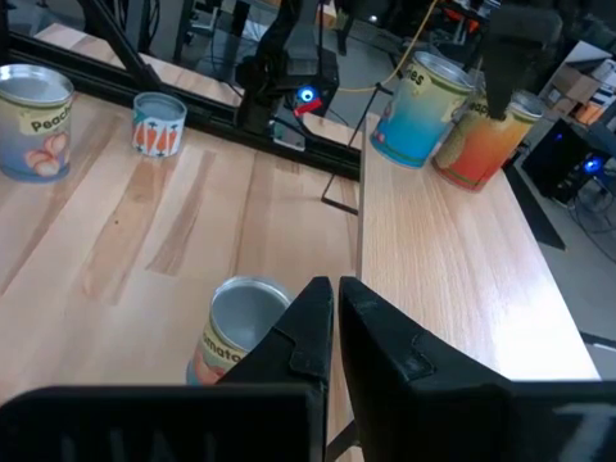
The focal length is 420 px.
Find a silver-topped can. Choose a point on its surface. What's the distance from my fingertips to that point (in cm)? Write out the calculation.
Where the fingertips would meet: pixel (342, 302), depth ≈ 10.9 cm
Silver-topped can: pixel (32, 91), depth ≈ 39.1 cm
Forward = object depth - fingertip depth = 39.1 - 10.9 = 28.2 cm
Right of the fingertips ≈ -26.5 cm
Down from the fingertips ≈ -15.0 cm
Straight-line distance = √(forward² + right² + down²) = √(28.2² + (-26.5)² + (-15.0)²) = 41.5 cm
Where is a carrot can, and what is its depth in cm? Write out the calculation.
Pixel: (483, 140)
Edge pixels: (462, 116), (511, 153)
Size in pixels = √((511 - 462)² + (153 - 116)²) = 61 px
Actual size ≈ 6.6 cm
Distance = focal length × actual size / size in pixels = 420 × 6.6 / 61 = 45.4 cm
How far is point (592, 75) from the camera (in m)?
4.681
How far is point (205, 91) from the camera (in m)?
0.717
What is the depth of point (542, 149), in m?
3.512
